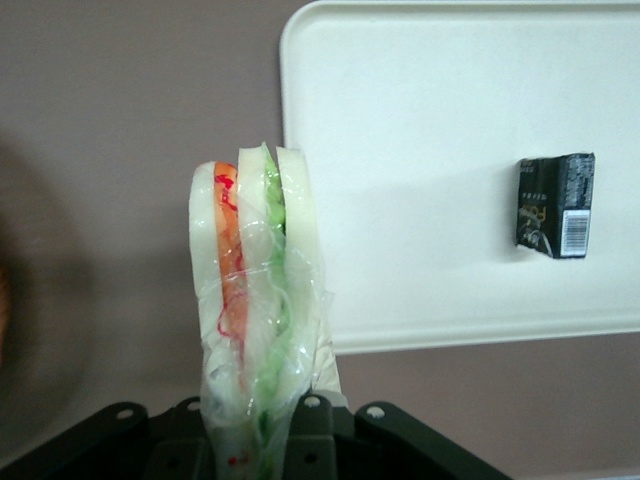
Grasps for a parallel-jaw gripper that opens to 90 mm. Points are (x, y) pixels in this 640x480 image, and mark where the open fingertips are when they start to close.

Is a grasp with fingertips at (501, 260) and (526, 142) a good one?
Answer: No

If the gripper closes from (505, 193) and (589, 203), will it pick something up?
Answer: Yes

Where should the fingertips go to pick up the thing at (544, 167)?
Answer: [[532, 260], [551, 147]]

